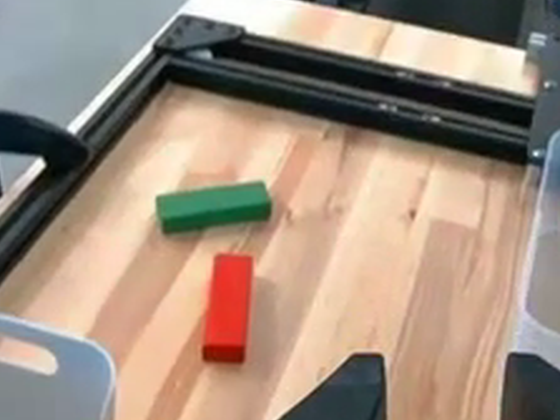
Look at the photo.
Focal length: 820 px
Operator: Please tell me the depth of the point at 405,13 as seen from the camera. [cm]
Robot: 201.8 centimeters
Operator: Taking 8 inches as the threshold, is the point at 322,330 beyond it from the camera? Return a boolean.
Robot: True
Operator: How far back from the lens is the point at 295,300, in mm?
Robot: 515 millimeters
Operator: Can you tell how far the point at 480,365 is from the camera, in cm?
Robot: 47.6 centimeters
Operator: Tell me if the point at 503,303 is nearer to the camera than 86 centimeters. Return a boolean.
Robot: True
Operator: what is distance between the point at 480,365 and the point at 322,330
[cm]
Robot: 9.8 centimeters
